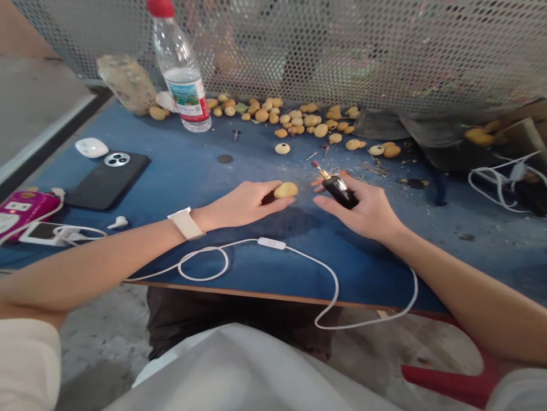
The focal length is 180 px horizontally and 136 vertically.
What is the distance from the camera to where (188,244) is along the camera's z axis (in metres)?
0.270

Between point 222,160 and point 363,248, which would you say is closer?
point 363,248

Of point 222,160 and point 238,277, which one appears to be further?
point 222,160

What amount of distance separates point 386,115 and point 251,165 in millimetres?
404

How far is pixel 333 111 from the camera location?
46.5 centimetres

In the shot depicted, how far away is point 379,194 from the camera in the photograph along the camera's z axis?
0.251 m

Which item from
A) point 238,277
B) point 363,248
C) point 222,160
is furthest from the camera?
point 222,160

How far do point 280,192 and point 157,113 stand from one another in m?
0.380

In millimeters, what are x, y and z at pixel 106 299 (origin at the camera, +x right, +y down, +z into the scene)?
(-873, 652, 816)

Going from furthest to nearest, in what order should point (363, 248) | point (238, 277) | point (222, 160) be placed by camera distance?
point (222, 160), point (363, 248), point (238, 277)

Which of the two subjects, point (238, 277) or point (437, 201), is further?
point (437, 201)

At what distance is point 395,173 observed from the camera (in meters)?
0.402

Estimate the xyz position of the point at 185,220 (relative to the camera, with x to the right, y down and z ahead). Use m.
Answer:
(-0.115, 0.025, 0.218)

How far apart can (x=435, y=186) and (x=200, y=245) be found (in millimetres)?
477

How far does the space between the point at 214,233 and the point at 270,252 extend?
101mm

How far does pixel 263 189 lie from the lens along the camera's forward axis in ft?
1.044

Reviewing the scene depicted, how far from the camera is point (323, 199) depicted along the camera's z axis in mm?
254

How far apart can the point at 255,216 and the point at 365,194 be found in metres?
0.167

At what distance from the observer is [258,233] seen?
0.954 feet

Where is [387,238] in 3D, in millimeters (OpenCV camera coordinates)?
(147, 57, 252)

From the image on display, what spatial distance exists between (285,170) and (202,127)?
0.743ft

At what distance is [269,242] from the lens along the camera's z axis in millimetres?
273

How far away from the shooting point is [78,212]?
267mm
